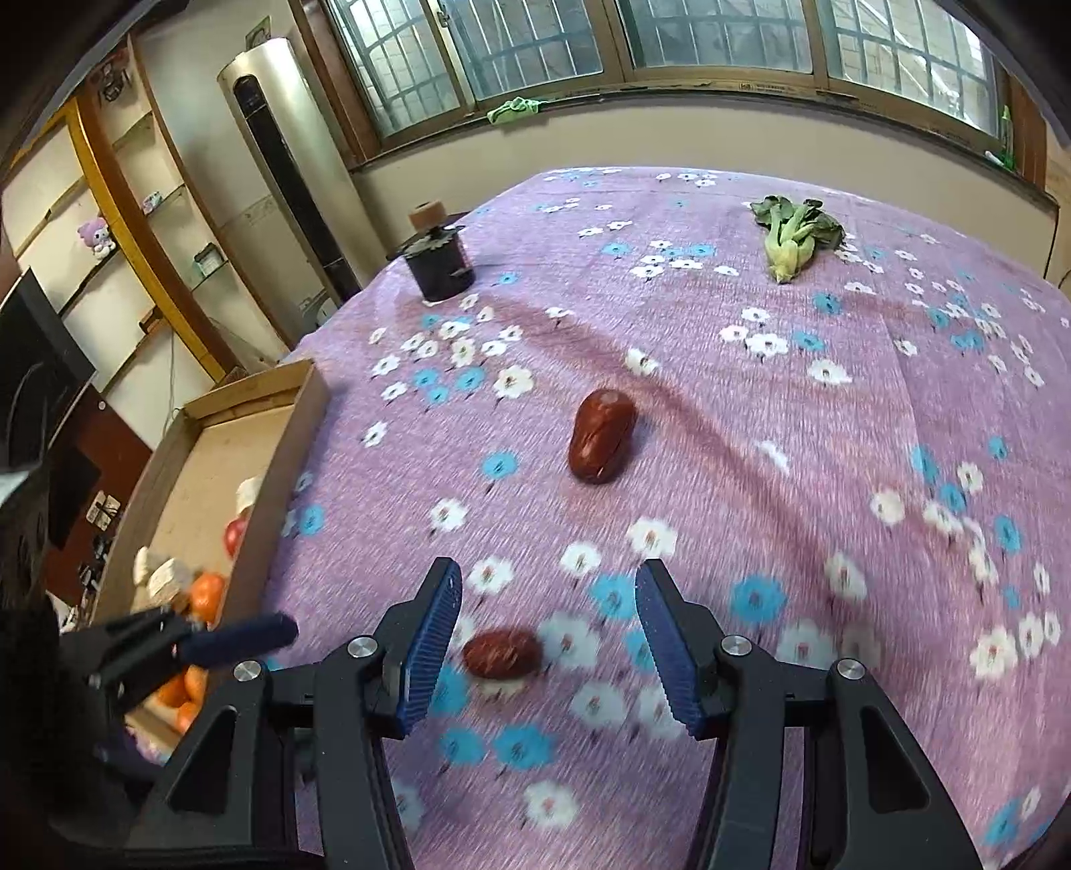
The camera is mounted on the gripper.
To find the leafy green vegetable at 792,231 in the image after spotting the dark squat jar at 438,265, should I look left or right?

Right

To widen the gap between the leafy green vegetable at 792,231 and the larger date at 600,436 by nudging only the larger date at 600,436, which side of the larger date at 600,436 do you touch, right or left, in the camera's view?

Right

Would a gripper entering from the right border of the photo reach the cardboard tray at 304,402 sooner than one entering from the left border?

No

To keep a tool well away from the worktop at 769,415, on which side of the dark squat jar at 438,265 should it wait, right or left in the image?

Left

